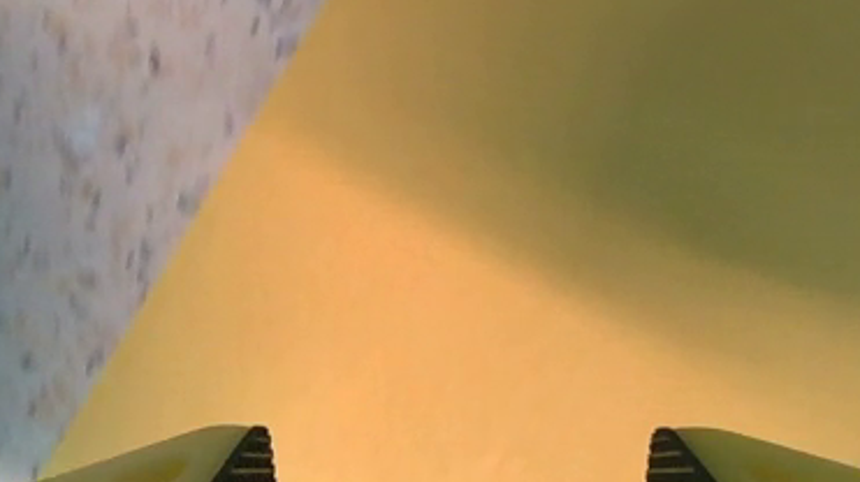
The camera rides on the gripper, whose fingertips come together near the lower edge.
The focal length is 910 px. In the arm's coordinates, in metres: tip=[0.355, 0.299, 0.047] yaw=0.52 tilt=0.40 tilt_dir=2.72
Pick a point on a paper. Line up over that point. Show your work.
Paper: pixel (633, 195)
Spot straight below the gripper: (525, 337)
Error right in the picture ≈ 0.015 m
Error up in the picture ≈ 0.022 m
Picture right, in the arm's axes = (cos(yaw), sin(yaw)) = (cos(0.52), sin(0.52)) = (0.868, 0.497)
Picture up, in the arm's axes = (-sin(yaw), cos(yaw)) = (-0.497, 0.868)
Move = error right × picture right + error up × picture up = 0.015 × (0.868, 0.497) + 0.022 × (-0.497, 0.868) = (0.002, 0.027) m
Goal = tip + move = (0.355, 0.299) + (0.002, 0.027) = (0.357, 0.326) m
Distance to move = √(0.002² + 0.027²) = 0.027 m
Lined up already (within 0.02 m)? 0.027 ≥ 0.02, so no
